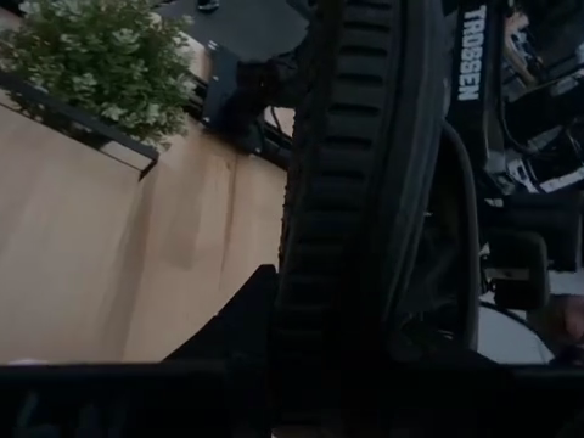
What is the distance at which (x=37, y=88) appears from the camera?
0.313m

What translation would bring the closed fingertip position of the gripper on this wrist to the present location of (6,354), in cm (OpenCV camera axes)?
(-18.5, 6.7, 12.7)

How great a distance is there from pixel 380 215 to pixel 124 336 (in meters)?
0.443

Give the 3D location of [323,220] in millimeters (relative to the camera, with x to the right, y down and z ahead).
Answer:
(5, 0, 68)

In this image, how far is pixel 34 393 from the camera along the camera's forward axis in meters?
0.033

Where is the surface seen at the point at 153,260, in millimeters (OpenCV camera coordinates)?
(-181, 55, 502)

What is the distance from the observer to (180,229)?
552 mm

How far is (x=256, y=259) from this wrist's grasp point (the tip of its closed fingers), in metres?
0.527

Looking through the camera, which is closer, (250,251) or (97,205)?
(97,205)

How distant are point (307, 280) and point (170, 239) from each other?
49.5 cm

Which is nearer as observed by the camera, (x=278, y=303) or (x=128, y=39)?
(x=278, y=303)

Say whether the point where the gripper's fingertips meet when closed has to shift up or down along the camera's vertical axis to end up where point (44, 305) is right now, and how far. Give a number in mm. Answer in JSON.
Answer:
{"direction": "down", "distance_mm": 41}

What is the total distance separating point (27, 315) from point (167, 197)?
320 mm

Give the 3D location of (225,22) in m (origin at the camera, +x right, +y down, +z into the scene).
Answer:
(-0.362, -1.066, 2.114)

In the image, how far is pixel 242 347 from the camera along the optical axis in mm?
63

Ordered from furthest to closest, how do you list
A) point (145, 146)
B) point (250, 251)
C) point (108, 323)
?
point (250, 251), point (108, 323), point (145, 146)

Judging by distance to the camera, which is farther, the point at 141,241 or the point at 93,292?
the point at 141,241

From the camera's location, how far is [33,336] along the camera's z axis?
0.823 ft

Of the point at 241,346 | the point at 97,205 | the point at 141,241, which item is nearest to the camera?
the point at 241,346

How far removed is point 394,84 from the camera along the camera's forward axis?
2.61 inches

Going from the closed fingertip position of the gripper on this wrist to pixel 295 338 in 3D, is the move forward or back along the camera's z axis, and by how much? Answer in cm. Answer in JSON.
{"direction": "back", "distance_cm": 3.9}

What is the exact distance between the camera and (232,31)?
213.0 centimetres

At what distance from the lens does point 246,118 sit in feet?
2.243

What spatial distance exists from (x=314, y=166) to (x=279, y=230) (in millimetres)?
634

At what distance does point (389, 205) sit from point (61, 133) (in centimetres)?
34.1

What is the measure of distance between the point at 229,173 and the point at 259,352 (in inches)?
24.65

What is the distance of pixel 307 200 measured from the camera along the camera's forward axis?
68 millimetres
